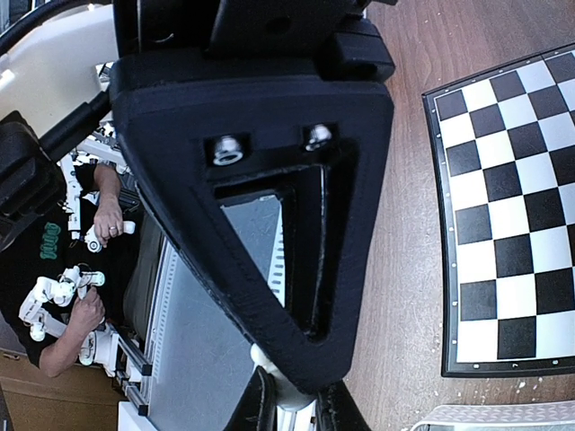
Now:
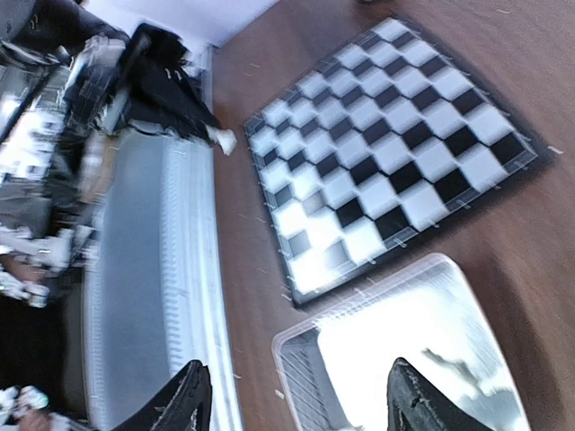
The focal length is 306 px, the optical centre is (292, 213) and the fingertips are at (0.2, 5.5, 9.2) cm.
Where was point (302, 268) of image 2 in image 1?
[469, 335]
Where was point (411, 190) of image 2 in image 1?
out of view
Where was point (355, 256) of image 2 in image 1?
[538, 346]
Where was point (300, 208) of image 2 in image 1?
[489, 249]
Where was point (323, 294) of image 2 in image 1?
[481, 373]
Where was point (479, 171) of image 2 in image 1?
out of view
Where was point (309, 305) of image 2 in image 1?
[458, 377]
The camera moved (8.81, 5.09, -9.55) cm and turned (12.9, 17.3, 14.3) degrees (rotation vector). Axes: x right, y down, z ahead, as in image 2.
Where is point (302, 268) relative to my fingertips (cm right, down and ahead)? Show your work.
Match in image 1: (469, 335)
Lens distortion: too large to triangulate
Estimated depth ~ 30.5 cm
Right of the camera = (x - centre x) * depth / focal length = (302 - 292) * 30.5 / 306 = 1.0 cm
Down from the camera = (y - centre y) * depth / focal length = (268 - 213) * 30.5 / 306 = 5.5 cm
Offset = (right, down, depth) - fingertips = (1.0, 5.5, 30.5) - (0.2, 5.5, 9.2) = (0.8, 0.0, 21.3) cm
If I closed now, would that point be between the fingertips? no
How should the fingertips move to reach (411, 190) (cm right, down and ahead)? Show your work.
Match in image 1: out of view, so can't triangulate
Estimated depth ~ 26.0 cm
Right of the camera ~ 10.7 cm
Down from the camera ~ -2.0 cm
Offset = (right, down, depth) - fingertips = (10.7, -2.0, 26.0) - (0.2, 5.5, 9.2) = (10.5, -7.5, 16.8) cm
If I closed now, would that point be between the fingertips? no
